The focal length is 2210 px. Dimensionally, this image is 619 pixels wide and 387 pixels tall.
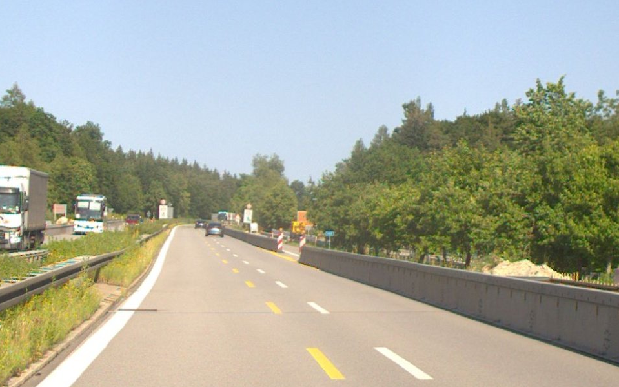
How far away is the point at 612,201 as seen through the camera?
6820 centimetres

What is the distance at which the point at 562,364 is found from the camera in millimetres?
24839

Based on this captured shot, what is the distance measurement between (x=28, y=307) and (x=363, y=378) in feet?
24.2

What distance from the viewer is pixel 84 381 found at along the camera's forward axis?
856 inches

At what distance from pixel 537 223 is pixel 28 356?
176ft

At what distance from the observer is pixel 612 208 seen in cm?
6822

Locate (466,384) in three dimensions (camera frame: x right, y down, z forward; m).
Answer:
(1.53, 1.85, 21.50)

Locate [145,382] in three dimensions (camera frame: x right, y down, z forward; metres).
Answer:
(-1.60, 1.83, 21.56)

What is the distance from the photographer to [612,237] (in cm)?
6834

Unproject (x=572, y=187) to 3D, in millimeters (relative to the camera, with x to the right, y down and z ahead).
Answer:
(8773, -219, 73963)

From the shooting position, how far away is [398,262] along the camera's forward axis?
59588 mm

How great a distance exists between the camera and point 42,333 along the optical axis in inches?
981

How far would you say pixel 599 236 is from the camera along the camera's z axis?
224 ft

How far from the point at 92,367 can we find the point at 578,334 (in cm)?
829

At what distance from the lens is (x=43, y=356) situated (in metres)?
22.9
